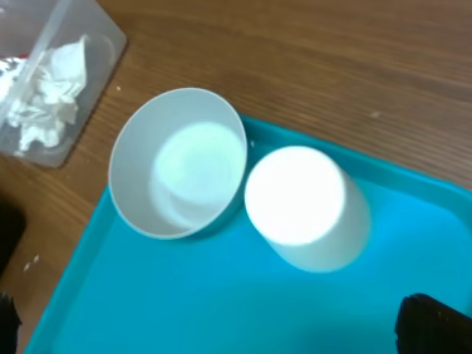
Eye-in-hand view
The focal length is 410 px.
For the fingers to line up with the white cup near (308,211), the hand should shift 5.4 cm to the right.
Getting the TCP in line with the teal tray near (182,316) takes 2.0 cm to the left and 17.0 cm down.
Along where the gripper points, the separation between its tips and the teal tray is 17.0 cm.
